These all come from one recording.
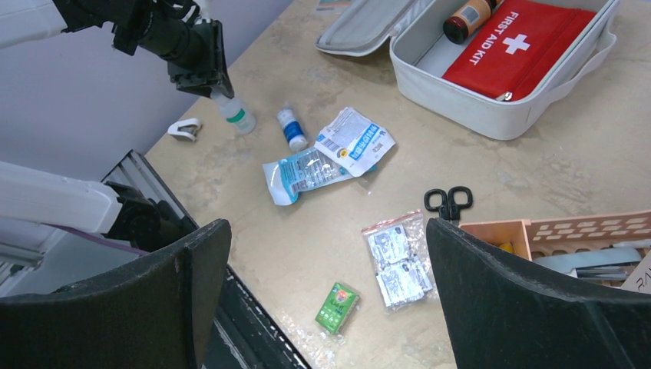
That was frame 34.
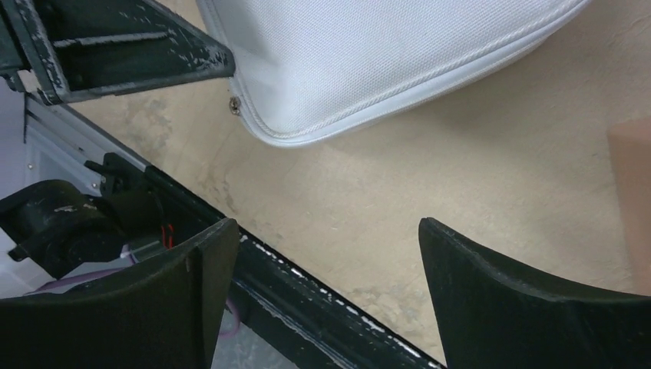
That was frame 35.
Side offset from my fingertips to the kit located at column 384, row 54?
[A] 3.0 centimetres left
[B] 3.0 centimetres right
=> B
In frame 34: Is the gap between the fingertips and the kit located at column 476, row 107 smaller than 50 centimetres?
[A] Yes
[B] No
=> A
